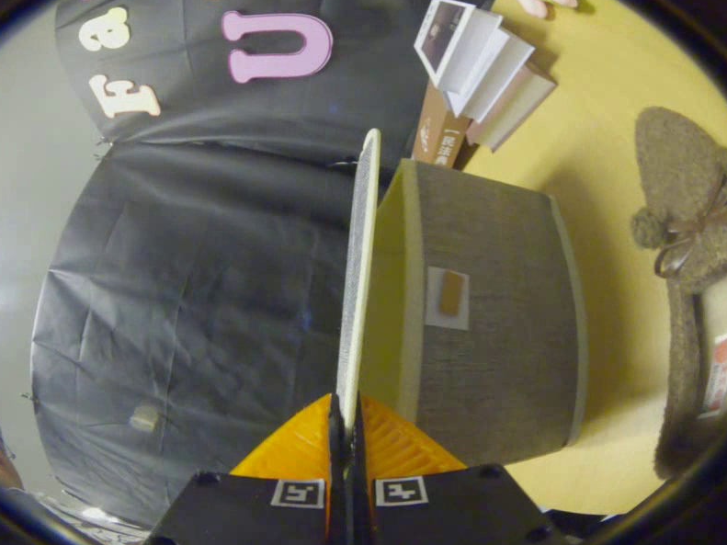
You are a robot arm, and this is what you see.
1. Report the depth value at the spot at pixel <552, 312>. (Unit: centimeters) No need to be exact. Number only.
20
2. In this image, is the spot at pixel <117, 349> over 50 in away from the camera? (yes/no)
no
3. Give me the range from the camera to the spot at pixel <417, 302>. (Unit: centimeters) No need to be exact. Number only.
18
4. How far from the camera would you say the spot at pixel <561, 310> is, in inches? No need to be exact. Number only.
8
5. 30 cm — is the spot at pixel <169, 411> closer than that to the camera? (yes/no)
no
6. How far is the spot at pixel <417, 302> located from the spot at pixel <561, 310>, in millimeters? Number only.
133
